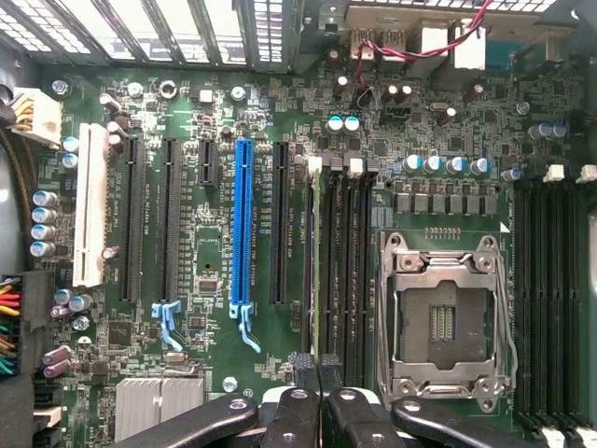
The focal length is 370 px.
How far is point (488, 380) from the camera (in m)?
0.209
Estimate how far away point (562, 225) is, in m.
0.218
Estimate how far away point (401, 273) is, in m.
0.210
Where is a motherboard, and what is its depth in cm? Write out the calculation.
Location: (237, 215)
Opposite edges: (38, 257), (567, 248)
Size in the image = sqrt((567 - 38)**2 + (257 - 248)**2) = 529 px
Actual size ~ 30.6 cm
Depth = focal length * actual size / size in the image = 370 * 30.6 / 529 = 21.4 cm
